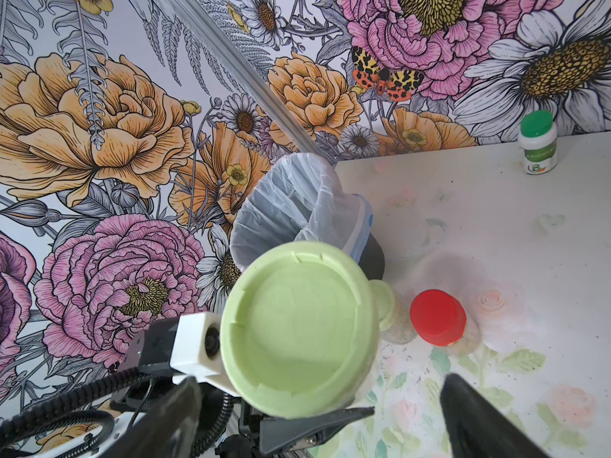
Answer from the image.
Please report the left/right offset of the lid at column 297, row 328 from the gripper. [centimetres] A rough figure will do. Left: 1 centimetre
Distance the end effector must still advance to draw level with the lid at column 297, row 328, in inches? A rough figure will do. 1 inch
